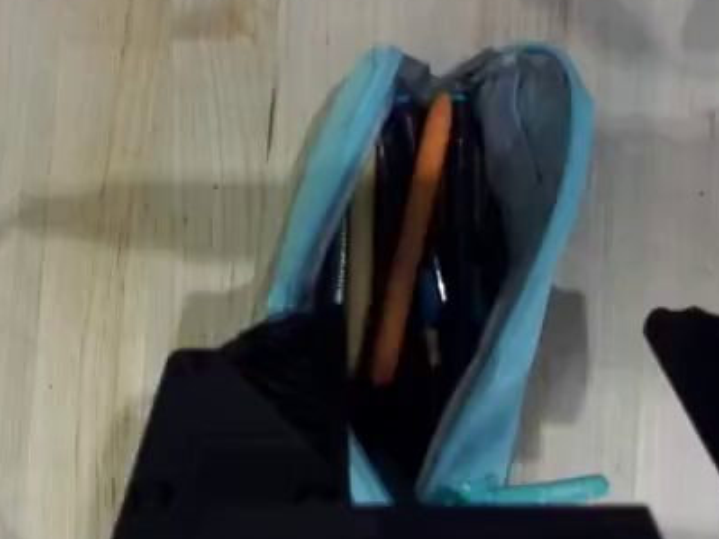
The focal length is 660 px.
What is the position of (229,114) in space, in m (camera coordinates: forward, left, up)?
(0.289, 0.057, 0.068)

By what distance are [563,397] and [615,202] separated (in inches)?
3.73

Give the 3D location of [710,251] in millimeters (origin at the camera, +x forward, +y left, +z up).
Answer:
(318, -169, 9)

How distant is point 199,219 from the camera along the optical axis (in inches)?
11.27

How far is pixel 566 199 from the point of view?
0.713ft

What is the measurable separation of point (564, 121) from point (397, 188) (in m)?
0.067

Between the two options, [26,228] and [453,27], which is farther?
[453,27]

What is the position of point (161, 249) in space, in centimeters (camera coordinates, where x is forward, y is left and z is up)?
(28.4, 8.6, 0.9)

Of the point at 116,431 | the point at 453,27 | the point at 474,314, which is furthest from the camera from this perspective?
the point at 453,27

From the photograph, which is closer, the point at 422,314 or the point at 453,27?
the point at 422,314

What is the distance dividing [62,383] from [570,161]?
22.1 cm

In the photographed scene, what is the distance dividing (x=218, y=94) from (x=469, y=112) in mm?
109

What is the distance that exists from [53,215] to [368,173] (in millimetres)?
136

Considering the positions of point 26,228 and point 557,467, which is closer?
point 26,228

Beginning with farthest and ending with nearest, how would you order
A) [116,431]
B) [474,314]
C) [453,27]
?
[453,27]
[116,431]
[474,314]

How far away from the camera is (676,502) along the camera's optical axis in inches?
12.32

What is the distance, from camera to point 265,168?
0.953 feet

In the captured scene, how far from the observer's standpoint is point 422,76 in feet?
0.867

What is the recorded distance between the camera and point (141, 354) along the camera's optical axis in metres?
0.282

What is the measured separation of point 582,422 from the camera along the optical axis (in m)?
0.308

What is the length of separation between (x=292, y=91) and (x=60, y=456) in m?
0.187

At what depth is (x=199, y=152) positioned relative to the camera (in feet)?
0.941

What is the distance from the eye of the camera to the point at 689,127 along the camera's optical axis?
0.318m
